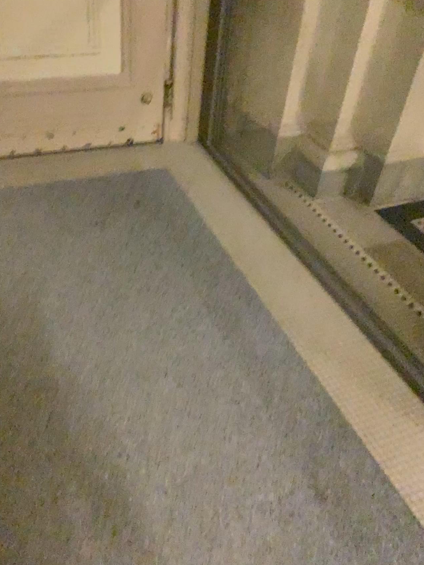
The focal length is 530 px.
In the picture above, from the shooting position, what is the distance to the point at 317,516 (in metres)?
1.36

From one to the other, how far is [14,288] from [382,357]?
1.35 m

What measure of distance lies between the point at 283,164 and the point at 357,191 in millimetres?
400

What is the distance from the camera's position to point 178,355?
1730mm

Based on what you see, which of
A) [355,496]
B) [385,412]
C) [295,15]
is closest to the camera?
[355,496]

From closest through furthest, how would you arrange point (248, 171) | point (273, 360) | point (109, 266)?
1. point (273, 360)
2. point (109, 266)
3. point (248, 171)

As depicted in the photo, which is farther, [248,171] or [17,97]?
[248,171]

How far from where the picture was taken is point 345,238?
230 cm

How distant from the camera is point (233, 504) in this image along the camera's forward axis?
4.48 feet

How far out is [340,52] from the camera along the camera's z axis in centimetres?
237

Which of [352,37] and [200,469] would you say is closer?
[200,469]

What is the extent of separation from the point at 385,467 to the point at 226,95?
2008 mm

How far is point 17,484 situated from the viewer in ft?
4.42

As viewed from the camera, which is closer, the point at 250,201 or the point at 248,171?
the point at 250,201

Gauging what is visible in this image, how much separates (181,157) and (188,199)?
41 cm

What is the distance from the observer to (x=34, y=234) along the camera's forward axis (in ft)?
7.05

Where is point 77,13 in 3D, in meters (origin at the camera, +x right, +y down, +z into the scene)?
(-0.60, -1.20, 2.29)

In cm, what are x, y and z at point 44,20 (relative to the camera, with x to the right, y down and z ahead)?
(-73, -115, 226)

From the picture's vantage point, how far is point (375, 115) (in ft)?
7.92

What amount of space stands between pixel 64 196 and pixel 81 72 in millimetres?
612

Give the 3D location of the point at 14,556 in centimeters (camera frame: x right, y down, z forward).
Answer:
(-45, 63, 122)

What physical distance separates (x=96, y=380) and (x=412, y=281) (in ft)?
3.83

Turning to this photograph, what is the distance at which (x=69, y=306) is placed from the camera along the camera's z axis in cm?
185
